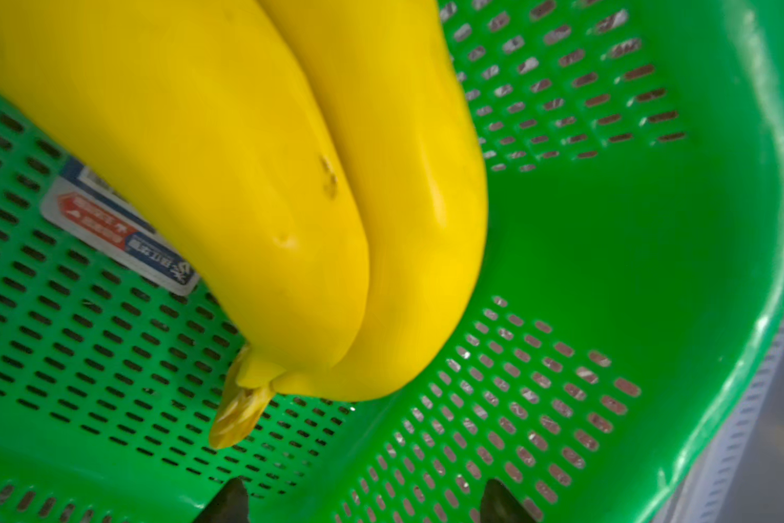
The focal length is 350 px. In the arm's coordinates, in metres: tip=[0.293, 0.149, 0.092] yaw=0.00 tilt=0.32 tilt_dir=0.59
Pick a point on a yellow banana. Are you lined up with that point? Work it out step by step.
Yellow banana: at (150, 68)
Going straight down, the gripper lands at: (318, 354)
Offset right in the picture ≈ -0.036 m
Offset up in the picture ≈ 0.090 m
Picture right, in the arm's axes = (cos(yaw), sin(yaw)) = (cos(0.00), sin(0.00)) = (1.000, 0.000)
Picture up, in the arm's axes = (-sin(yaw), cos(yaw)) = (0.000, 1.000)
Move = offset right × picture right + offset up × picture up = -0.036 × (1.000, 0.000) + 0.090 × (0.000, 1.000) = (-0.036, 0.090) m
New position = tip + move = (0.293, 0.149) + (-0.036, 0.090) = (0.257, 0.239) m
Length of the move = √((-0.036)² + 0.090²) = 0.097 m
Lined up (within 0.02 m)? 0.097 ≥ 0.02, so no
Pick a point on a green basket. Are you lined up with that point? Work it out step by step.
Green basket: at (44, 467)
Going straight down, the gripper lands at: (318, 354)
Offset right in the picture ≈ -0.115 m
Offset up in the picture ≈ -0.030 m
Picture right, in the arm's axes = (cos(yaw), sin(yaw)) = (cos(0.00), sin(0.00)) = (1.000, 0.000)
Picture up, in the arm's axes = (-sin(yaw), cos(yaw)) = (0.000, 1.000)
Move = offset right × picture right + offset up × picture up = -0.115 × (1.000, 0.000) + (-0.030) × (0.000, 1.000) = (-0.115, -0.030) m
New position = tip + move = (0.293, 0.149) + (-0.115, -0.030) = (0.178, 0.119) m
Length of the move = √((-0.115)² + (-0.030)²) = 0.119 m
Lined up (within 0.02 m)? 0.119 ≥ 0.02, so no
